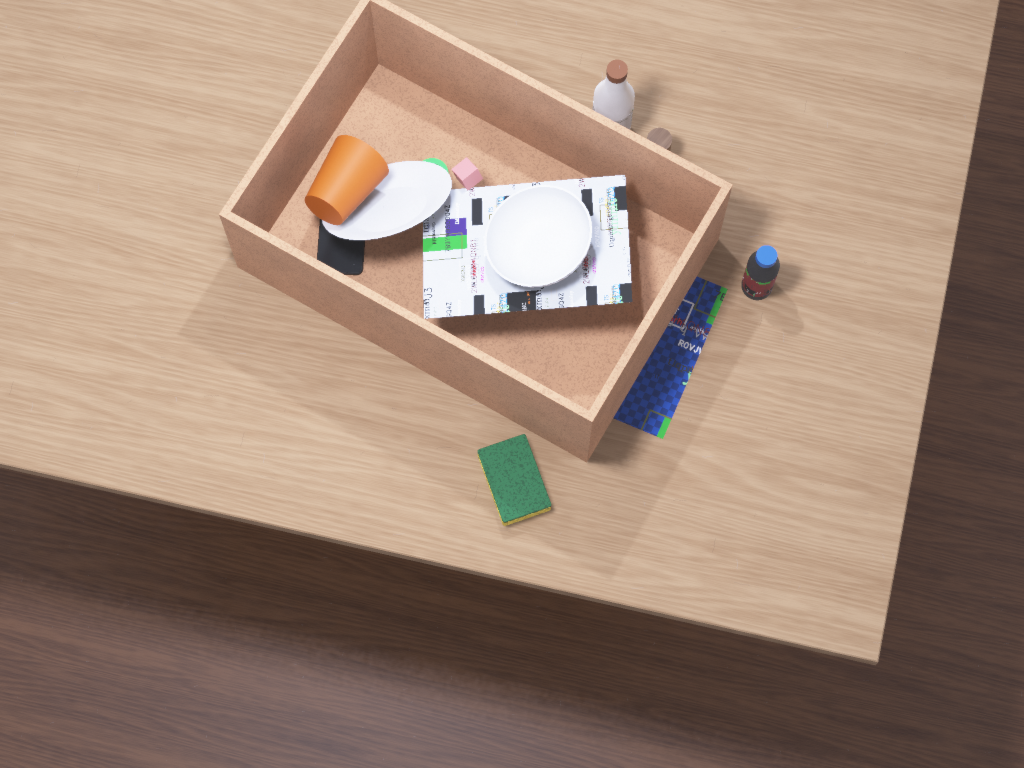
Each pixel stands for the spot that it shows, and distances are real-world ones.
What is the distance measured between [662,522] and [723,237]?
44.9 cm

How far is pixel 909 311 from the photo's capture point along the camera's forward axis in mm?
3274

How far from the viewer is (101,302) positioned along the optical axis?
3.277m

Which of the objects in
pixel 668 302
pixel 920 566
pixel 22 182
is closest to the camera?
pixel 668 302

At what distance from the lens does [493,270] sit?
10.348 ft

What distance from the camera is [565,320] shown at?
3.267 meters

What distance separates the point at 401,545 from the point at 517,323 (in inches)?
14.74

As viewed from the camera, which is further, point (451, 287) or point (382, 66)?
point (382, 66)

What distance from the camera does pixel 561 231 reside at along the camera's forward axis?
315.2 cm

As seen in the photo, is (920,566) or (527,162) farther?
(920,566)

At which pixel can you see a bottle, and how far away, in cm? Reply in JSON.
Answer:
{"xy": [760, 273], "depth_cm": 318.1}

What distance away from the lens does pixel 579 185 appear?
3200 millimetres

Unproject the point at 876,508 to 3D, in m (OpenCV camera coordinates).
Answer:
(0.527, 0.180, 3.188)

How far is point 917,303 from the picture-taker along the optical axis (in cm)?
327.8

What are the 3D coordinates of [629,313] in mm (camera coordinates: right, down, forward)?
(174, -105, 3270)

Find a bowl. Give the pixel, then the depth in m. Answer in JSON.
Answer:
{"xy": [538, 236], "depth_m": 3.159}

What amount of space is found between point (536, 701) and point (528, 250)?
40.01 inches

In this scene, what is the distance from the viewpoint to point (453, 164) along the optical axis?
3337 millimetres

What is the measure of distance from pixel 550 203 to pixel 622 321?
228 mm
